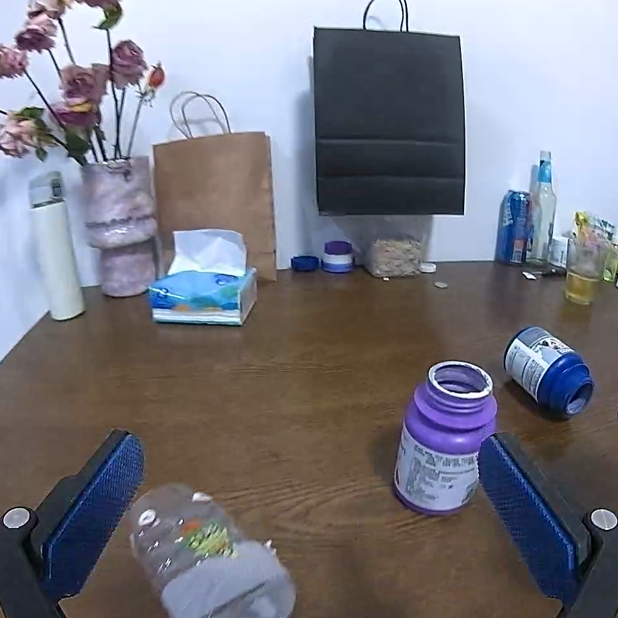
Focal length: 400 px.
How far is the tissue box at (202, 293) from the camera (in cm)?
56.5
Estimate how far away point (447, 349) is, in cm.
47.1
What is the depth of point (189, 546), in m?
0.165
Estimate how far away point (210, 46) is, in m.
0.583
